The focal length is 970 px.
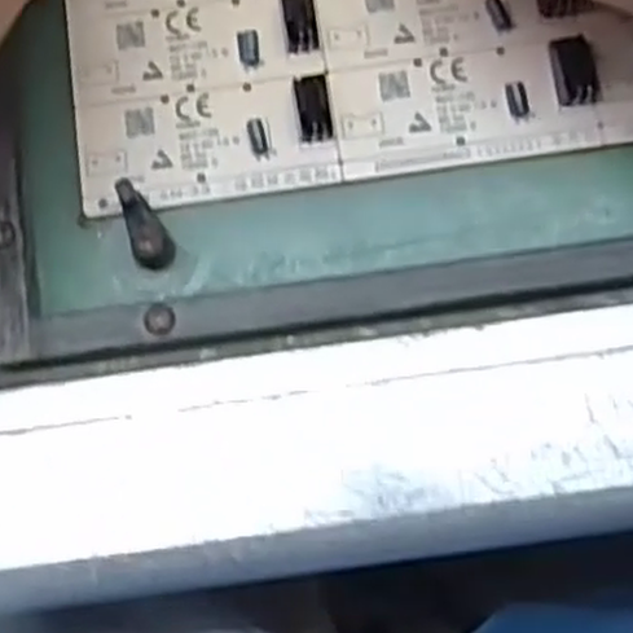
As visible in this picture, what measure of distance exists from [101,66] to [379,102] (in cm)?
7.2

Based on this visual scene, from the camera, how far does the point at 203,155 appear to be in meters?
0.240

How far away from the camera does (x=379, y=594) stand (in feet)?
2.179

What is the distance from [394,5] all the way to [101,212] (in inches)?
3.61

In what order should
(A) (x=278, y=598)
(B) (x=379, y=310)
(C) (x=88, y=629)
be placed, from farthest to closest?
(A) (x=278, y=598) > (C) (x=88, y=629) > (B) (x=379, y=310)

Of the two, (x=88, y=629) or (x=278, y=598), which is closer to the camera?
(x=88, y=629)

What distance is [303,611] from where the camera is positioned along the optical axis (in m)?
0.697

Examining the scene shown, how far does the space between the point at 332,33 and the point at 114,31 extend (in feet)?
0.186

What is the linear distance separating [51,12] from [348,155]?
0.087 meters

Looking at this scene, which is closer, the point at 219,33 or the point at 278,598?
the point at 219,33

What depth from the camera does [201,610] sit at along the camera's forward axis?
500 mm

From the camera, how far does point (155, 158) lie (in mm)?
240

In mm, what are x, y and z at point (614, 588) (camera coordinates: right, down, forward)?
(159, 144, 544)

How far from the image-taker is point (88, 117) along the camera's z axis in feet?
0.792

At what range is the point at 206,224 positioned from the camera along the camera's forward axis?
0.783 feet

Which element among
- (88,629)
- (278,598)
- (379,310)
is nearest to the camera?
(379,310)

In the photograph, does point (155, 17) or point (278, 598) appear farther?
point (278, 598)

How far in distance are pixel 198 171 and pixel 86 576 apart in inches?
3.86

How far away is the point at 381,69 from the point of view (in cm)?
24.2

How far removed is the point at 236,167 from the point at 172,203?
0.72 inches

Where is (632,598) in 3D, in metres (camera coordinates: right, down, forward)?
(0.164, 0.146, 0.530)

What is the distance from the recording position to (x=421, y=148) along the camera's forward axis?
9.43 inches

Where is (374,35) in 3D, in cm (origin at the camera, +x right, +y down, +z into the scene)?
(1.5, -7.2, 24.4)
